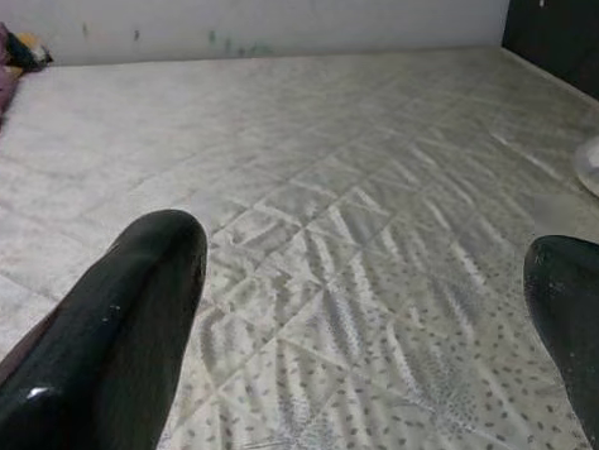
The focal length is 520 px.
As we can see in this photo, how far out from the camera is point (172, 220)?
0.098m

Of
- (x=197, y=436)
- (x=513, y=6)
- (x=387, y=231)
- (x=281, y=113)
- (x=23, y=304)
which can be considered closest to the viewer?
(x=197, y=436)

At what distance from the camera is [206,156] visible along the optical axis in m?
0.930

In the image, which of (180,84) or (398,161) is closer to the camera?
(398,161)

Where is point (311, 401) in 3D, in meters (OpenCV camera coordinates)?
(0.012, 0.174, 0.511)

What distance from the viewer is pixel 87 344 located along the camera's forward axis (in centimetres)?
6.4

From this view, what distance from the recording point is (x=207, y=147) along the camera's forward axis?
37.70 inches

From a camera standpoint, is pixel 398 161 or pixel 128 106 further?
pixel 128 106

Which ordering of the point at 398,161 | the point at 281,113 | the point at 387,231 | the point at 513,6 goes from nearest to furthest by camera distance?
the point at 387,231
the point at 398,161
the point at 281,113
the point at 513,6

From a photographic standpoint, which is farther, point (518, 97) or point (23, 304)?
point (518, 97)

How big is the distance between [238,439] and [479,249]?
415mm

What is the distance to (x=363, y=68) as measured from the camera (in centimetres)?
132.3

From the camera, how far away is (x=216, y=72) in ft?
4.216

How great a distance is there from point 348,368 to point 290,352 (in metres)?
0.066

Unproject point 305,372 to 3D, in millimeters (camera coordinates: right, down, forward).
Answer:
(6, 153, 540)

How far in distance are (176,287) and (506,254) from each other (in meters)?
0.685

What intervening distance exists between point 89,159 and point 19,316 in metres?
0.380

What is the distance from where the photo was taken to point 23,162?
3.014 ft

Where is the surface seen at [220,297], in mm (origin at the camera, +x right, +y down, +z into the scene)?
(-95, 88, 634)

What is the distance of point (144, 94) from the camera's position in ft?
3.845

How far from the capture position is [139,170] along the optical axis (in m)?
0.894

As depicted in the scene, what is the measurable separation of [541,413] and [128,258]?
1.712 feet

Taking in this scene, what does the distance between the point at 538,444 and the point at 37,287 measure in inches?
23.26
